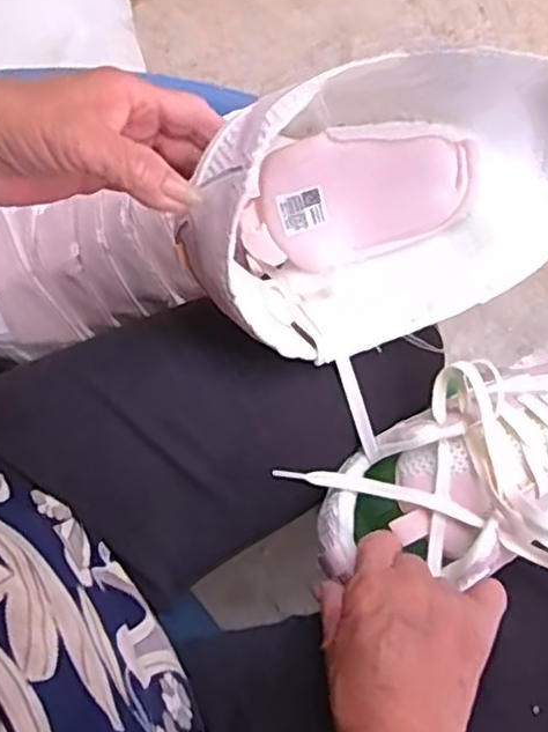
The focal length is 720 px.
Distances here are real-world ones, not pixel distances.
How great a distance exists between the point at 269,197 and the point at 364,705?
25.5 cm

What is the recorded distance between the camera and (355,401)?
0.416 m

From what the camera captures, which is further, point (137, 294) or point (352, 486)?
point (137, 294)

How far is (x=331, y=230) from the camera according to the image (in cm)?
40.7

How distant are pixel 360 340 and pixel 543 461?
0.415 feet

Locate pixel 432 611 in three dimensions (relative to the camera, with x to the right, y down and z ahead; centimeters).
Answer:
(7.7, 11.8, 34.8)

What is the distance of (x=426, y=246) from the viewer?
41.1 cm

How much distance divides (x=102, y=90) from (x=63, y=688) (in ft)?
0.834

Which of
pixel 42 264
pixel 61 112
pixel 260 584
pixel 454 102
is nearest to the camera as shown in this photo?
pixel 61 112

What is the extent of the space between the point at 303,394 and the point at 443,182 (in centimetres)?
14.0

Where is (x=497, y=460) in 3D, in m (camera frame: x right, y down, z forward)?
(0.127, 0.054, 0.405)

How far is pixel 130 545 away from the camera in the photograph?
39.3cm

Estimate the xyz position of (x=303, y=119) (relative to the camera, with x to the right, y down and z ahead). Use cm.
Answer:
(1.5, -12.4, 36.2)

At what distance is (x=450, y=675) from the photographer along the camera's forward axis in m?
0.338

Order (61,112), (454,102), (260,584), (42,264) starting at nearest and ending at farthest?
(61,112) → (454,102) → (42,264) → (260,584)

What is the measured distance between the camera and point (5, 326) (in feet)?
1.753

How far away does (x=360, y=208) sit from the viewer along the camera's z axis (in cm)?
39.7

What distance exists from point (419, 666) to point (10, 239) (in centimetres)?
39.3

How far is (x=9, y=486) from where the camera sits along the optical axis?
0.374 metres

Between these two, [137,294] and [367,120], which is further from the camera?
[137,294]

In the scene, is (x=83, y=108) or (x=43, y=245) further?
(x=43, y=245)

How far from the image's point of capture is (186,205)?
32.9cm
